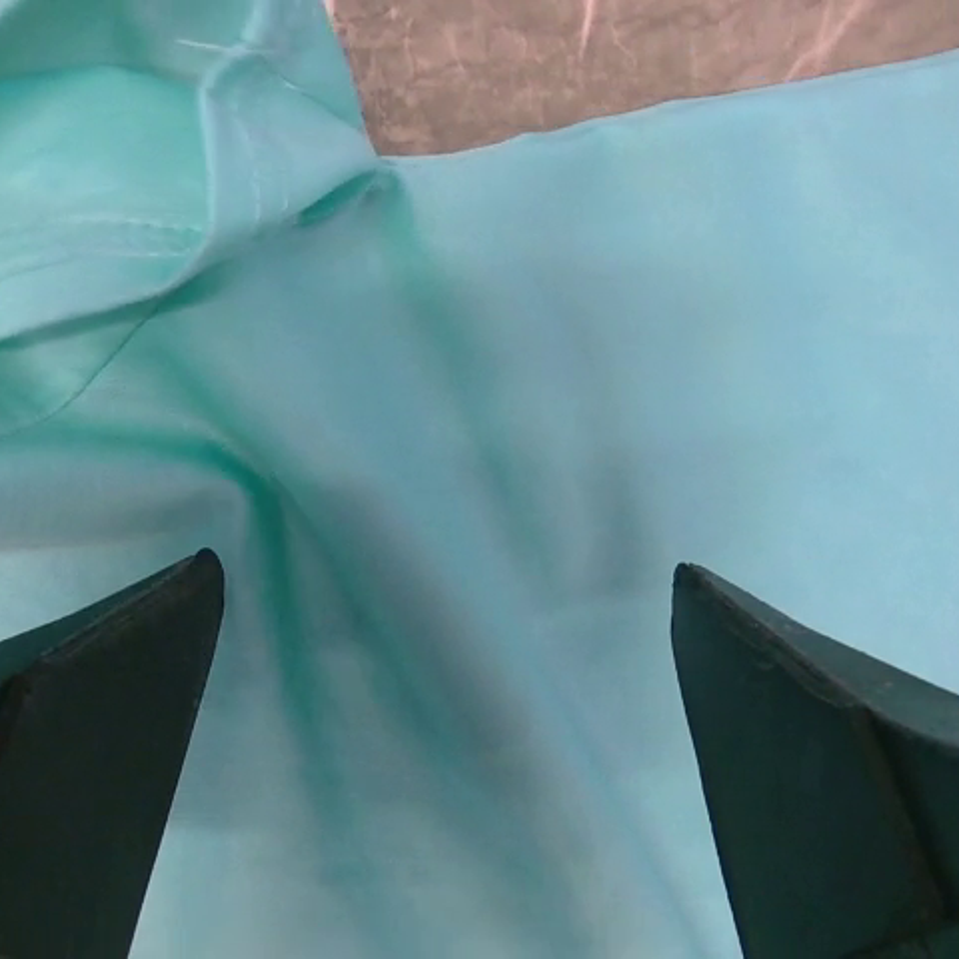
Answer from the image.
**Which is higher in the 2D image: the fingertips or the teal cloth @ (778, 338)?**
the teal cloth @ (778, 338)

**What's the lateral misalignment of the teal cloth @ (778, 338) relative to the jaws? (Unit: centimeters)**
9.0 centimeters right

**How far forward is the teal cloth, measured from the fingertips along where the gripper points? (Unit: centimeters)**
about 9.2 centimeters

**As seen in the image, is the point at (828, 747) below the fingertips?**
yes

